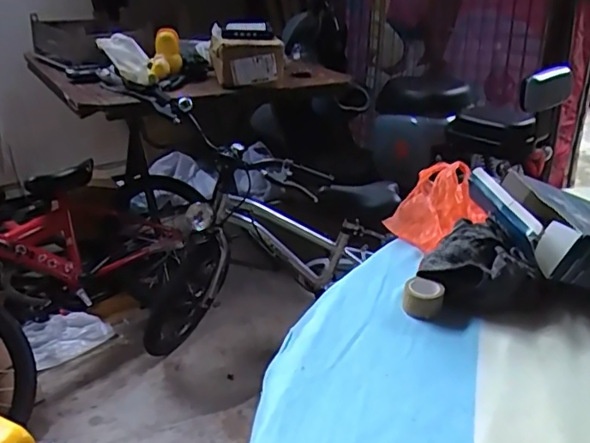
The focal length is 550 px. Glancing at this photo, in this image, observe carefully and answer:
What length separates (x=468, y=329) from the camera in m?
0.514

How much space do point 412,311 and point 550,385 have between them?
0.132 metres

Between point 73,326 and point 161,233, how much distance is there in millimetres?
436

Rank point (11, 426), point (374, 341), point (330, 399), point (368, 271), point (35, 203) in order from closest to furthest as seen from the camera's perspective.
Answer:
point (330, 399), point (374, 341), point (368, 271), point (11, 426), point (35, 203)

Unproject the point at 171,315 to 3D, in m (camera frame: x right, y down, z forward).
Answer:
(-0.406, 0.308, 1.803)

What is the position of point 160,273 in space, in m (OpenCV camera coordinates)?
(-0.498, 0.192, 2.038)

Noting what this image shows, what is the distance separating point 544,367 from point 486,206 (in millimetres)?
185

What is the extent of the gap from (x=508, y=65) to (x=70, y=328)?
89.98 inches

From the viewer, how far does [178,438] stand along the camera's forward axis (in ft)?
4.803

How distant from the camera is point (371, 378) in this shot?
0.458 m

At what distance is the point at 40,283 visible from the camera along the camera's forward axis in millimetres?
2018

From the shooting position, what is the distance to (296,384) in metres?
0.453

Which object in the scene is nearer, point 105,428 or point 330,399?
point 330,399

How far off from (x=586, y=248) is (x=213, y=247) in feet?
4.118

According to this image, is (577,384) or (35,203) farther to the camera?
(35,203)

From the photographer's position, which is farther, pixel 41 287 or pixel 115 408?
pixel 41 287

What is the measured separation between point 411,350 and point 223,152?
1050 millimetres

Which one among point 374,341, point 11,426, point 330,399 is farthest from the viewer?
point 11,426

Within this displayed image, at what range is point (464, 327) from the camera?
0.515 meters

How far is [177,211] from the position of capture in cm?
276.6

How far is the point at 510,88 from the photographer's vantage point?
271.8 centimetres

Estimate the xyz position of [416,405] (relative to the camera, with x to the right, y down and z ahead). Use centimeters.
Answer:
(9.4, 14.3, 42.8)

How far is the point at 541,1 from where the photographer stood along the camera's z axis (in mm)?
2494
